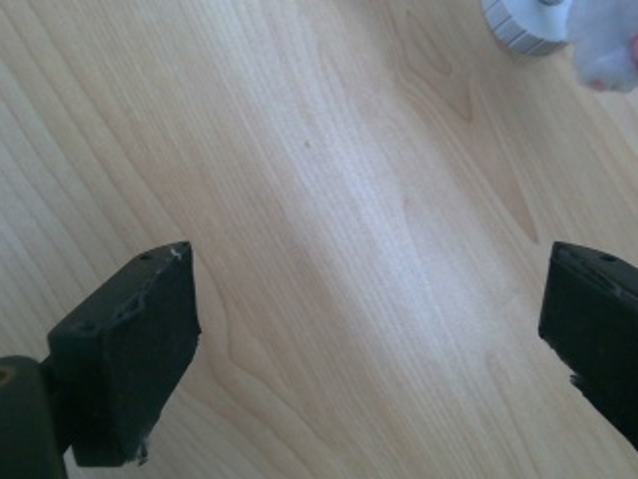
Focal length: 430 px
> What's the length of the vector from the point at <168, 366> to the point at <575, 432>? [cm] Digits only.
23.4
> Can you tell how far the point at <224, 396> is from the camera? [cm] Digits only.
20.1
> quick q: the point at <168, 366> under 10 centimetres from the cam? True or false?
true
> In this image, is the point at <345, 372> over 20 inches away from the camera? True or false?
false
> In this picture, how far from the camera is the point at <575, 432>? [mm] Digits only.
227
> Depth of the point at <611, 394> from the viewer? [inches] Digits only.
2.9
